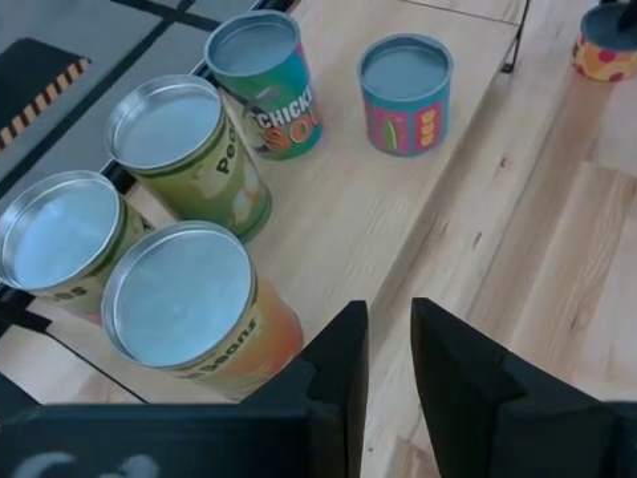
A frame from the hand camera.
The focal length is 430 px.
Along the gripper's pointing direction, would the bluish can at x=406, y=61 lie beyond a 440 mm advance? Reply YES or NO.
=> NO
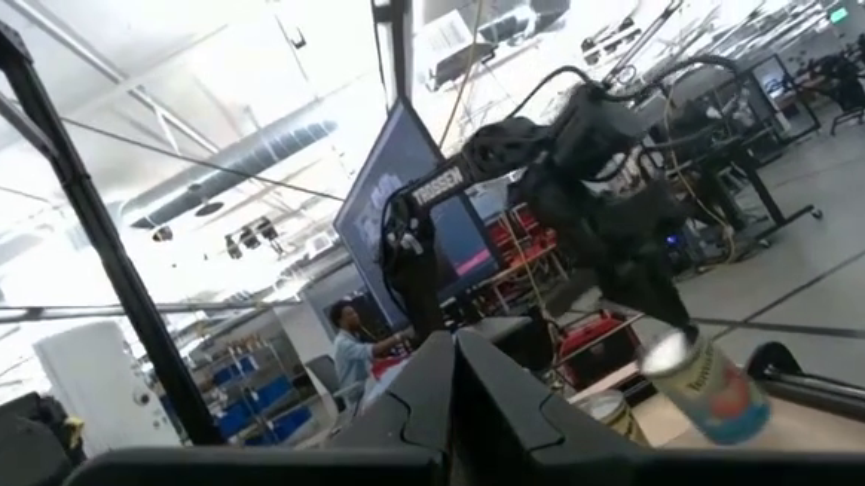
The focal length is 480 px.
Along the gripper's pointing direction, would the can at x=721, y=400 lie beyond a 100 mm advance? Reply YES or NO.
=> YES
